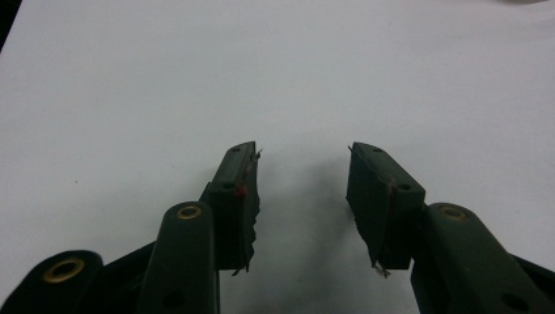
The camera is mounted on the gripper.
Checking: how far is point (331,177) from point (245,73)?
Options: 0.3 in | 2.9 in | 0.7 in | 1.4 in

2.9 in

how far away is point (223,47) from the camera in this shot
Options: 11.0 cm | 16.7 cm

16.7 cm

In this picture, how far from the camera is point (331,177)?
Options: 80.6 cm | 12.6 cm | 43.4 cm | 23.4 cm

12.6 cm

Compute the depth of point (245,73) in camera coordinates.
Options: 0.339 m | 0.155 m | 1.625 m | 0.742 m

0.155 m

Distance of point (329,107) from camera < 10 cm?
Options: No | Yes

No

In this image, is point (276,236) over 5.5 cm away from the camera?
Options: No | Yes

Yes

